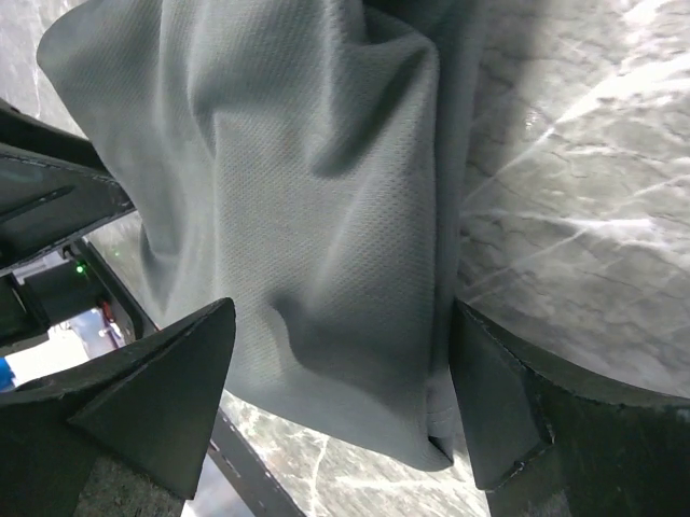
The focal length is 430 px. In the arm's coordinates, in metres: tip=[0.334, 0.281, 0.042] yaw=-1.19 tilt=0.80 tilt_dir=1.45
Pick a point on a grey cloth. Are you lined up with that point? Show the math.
Grey cloth: at (284, 139)
Spot straight below the gripper: (338, 308)
Error right in the picture ≈ -0.021 m
Error up in the picture ≈ 0.056 m
Picture right, in the arm's axes = (cos(yaw), sin(yaw)) = (cos(-1.19), sin(-1.19)) = (0.372, -0.928)
Picture up, in the arm's axes = (-sin(yaw), cos(yaw)) = (0.928, 0.372)
Move = error right × picture right + error up × picture up = -0.021 × (0.372, -0.928) + 0.056 × (0.928, 0.372) = (0.044, 0.040) m
New position = tip + move = (0.334, 0.281) + (0.044, 0.040) = (0.378, 0.321) m
Distance to move = √(0.044² + 0.040²) = 0.059 m
Lined up (within 0.02 m)? 0.059 ≥ 0.02, so no
